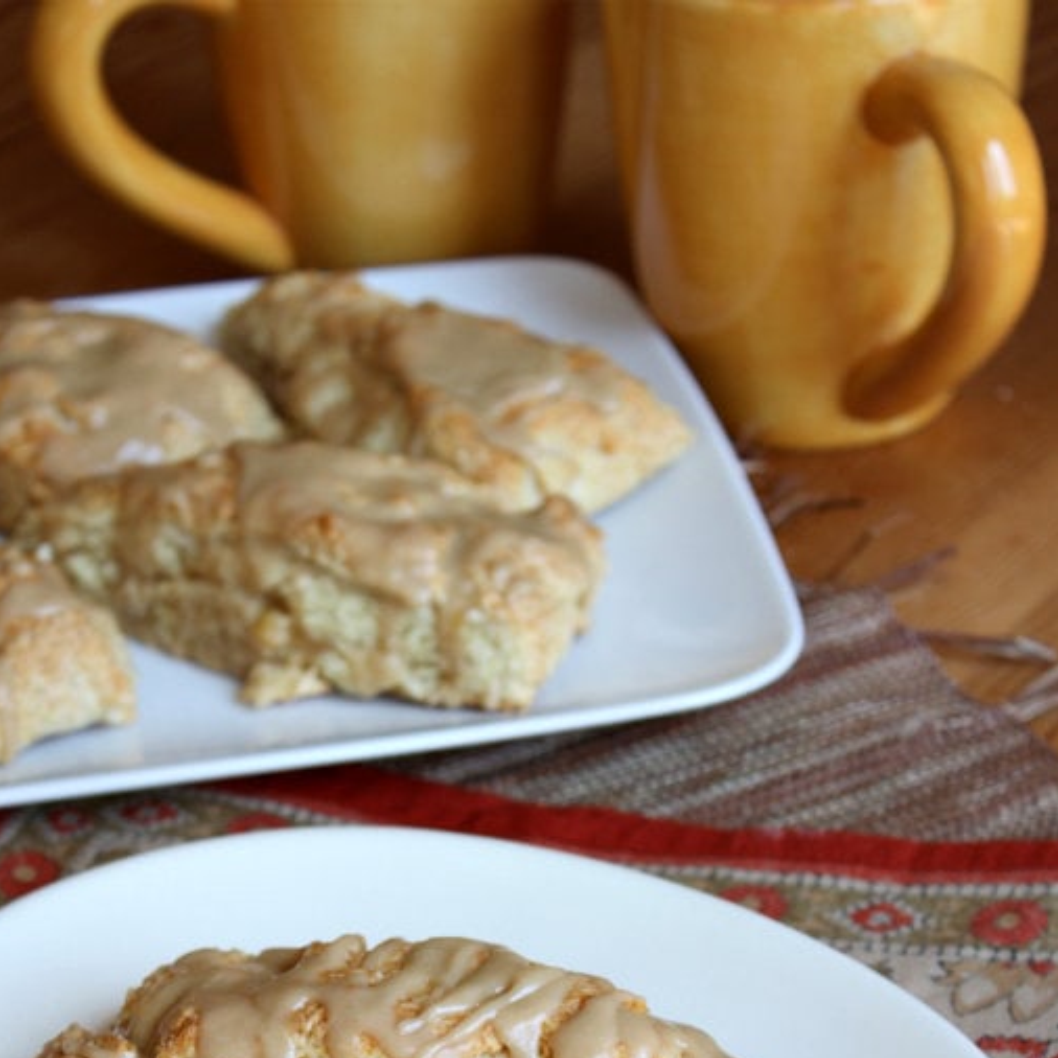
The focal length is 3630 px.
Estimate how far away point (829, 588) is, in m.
0.787
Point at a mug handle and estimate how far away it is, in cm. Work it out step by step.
Location: (977, 231)
Edges: (935, 406), (973, 67)
Size in pixels = √((973 - 935)² + (406 - 67)²) = 341 px
Physical size ≈ 7.2 cm
Distance from the camera = focal length · physical size / size in pixels = 3630 · 7.2 / 341 = 76.6 cm
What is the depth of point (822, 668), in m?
0.761
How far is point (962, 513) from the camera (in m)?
0.821
